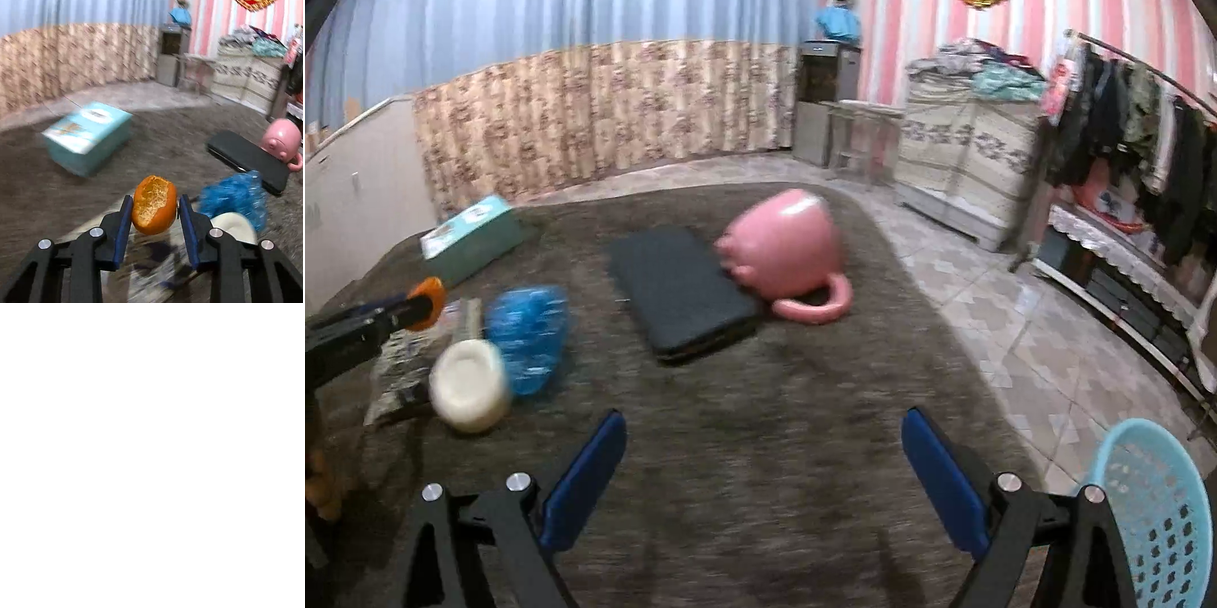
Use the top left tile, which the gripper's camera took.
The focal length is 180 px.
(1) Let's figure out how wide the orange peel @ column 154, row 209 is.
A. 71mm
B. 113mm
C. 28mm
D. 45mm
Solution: C.
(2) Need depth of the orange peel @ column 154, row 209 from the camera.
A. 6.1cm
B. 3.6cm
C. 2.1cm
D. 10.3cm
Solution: D.
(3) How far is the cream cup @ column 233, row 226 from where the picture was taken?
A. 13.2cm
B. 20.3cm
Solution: A.
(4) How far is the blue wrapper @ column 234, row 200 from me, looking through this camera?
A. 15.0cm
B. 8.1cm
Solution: A.
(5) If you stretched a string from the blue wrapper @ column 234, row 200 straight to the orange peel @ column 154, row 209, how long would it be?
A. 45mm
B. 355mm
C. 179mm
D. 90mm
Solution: D.
